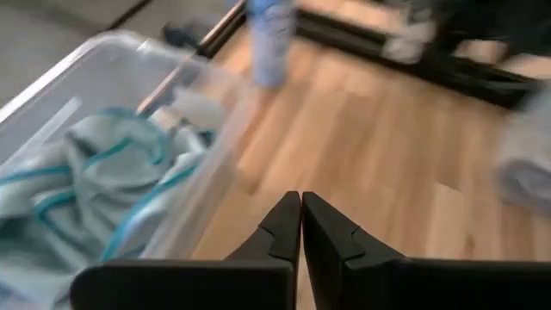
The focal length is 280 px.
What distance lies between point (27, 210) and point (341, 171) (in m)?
0.332

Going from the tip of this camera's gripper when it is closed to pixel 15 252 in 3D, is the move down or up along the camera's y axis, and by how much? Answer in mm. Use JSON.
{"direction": "down", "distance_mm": 50}

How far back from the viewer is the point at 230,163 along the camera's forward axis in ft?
1.056

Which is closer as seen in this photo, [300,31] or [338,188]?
[338,188]

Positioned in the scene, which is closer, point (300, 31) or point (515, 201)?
point (515, 201)

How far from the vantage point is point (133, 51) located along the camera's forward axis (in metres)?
0.298

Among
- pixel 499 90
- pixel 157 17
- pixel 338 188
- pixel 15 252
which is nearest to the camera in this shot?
pixel 15 252

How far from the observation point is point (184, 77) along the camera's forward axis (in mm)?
302

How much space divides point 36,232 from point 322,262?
236 mm

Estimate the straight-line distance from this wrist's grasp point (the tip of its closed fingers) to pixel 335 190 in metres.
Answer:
0.274

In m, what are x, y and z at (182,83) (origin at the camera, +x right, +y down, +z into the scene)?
(-0.106, -0.082, 0.310)

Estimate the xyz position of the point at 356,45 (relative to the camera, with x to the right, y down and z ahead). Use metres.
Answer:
(0.142, -0.201, 0.498)

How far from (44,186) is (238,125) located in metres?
0.162

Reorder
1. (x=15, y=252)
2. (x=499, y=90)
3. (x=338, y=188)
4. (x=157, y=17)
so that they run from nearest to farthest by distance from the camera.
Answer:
1. (x=15, y=252)
2. (x=338, y=188)
3. (x=499, y=90)
4. (x=157, y=17)

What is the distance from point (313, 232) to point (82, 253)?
21.1 centimetres

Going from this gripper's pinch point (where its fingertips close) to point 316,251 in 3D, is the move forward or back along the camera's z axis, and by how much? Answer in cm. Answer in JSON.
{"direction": "back", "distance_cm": 3.1}

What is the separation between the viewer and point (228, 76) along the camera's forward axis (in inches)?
10.76

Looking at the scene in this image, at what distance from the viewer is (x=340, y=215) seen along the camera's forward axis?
0.081 meters

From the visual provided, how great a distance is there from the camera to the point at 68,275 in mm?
201

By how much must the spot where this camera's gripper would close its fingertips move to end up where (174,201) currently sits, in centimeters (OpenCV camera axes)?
(-8.4, 1.2, 9.0)

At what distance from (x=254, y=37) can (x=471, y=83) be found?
1.221ft

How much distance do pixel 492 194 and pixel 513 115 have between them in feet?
0.565

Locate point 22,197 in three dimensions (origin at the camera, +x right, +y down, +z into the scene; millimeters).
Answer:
(-193, 31, 209)

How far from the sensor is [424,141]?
16.67 inches

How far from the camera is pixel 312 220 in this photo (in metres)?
0.081

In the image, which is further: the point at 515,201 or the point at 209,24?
the point at 209,24

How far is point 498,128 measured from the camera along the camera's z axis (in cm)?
44.4
